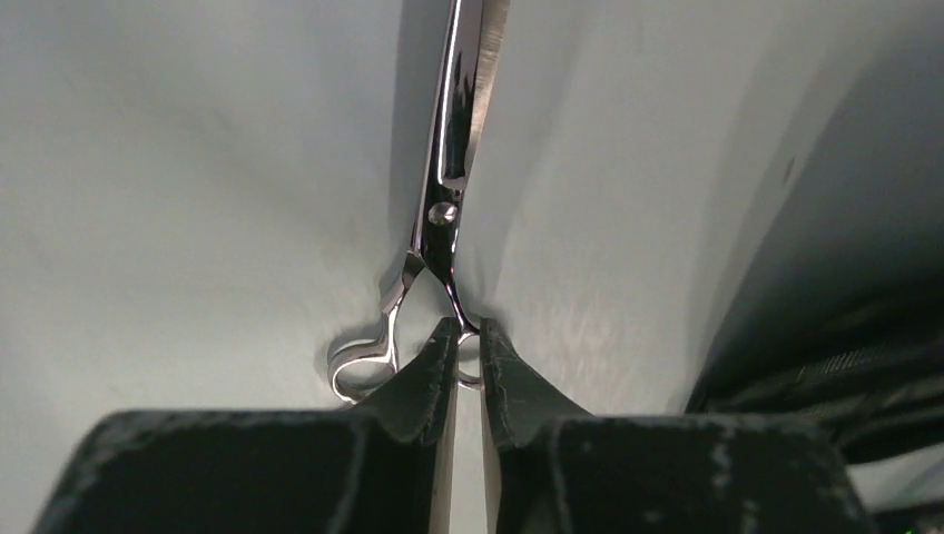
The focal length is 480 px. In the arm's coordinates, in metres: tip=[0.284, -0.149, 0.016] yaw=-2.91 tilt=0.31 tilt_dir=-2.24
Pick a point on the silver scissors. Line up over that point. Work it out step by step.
Silver scissors: at (470, 63)
Going straight down, the gripper lands at: (464, 310)
Offset right in the picture ≈ 0.004 m
Offset up in the picture ≈ 0.077 m
Picture right, in the arm's axes = (cos(yaw), sin(yaw)) = (cos(-2.91), sin(-2.91)) = (-0.973, -0.230)
Picture up, in the arm's axes = (-sin(yaw), cos(yaw)) = (0.230, -0.973)
Move = offset right * picture right + offset up * picture up = 0.004 * (-0.973, -0.230) + 0.077 * (0.230, -0.973) = (0.014, -0.076) m
New position = tip + move = (0.284, -0.149) + (0.014, -0.076) = (0.298, -0.225) m
Length of the move = sqrt(0.014^2 + (-0.076)^2) = 0.077 m
Lined up to begin with (within 0.02 m)? 0.077 >= 0.02, so no
